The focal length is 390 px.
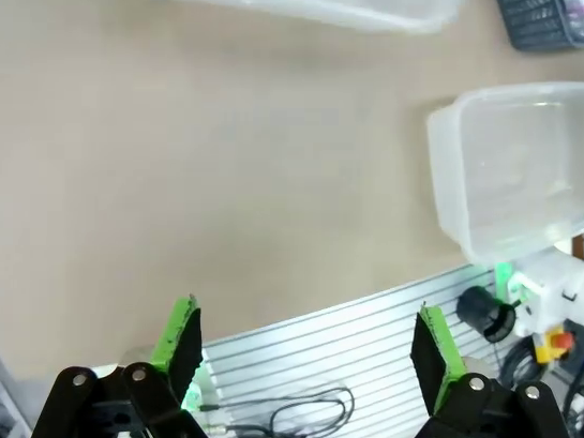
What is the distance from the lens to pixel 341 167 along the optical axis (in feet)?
1.578

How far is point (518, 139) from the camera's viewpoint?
518mm

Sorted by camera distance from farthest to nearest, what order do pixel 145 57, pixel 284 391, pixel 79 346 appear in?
1. pixel 284 391
2. pixel 79 346
3. pixel 145 57

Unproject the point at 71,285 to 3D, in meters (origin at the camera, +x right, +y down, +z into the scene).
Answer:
(-0.292, 0.088, 0.452)

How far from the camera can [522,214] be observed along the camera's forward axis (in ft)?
1.783

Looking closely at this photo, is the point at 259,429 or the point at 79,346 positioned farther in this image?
the point at 259,429

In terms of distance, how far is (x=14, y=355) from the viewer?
1.493 ft

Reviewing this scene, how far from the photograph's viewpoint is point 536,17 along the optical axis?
396 millimetres

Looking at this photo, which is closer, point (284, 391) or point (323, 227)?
point (323, 227)

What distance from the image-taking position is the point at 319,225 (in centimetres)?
49.1

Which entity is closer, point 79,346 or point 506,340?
point 79,346

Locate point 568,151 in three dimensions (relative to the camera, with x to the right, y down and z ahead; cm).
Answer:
(47.4, -11.5, 54.1)

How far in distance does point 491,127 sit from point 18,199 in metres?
0.662

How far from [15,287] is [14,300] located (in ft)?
0.068

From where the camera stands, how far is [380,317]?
0.699m

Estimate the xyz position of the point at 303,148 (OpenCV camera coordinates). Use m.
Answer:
(0.014, -0.086, 0.469)

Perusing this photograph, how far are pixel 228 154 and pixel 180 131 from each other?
6.5 cm

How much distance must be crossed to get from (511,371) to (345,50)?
0.798 metres

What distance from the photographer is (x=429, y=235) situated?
0.520m

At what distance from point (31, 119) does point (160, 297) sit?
0.287 m

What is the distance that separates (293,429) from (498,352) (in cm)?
49.0

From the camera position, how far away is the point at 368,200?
19.51 inches

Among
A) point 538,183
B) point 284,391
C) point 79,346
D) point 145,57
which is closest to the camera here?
point 145,57
